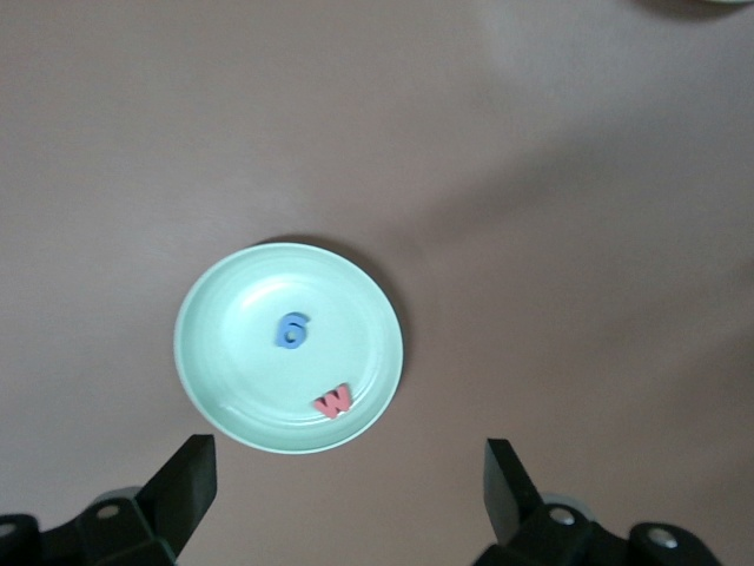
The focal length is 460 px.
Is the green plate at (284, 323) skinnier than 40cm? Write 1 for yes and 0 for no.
1
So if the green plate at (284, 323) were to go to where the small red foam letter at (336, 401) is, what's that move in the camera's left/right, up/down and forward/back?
4.4cm right, 7.5cm down and 2.1cm forward
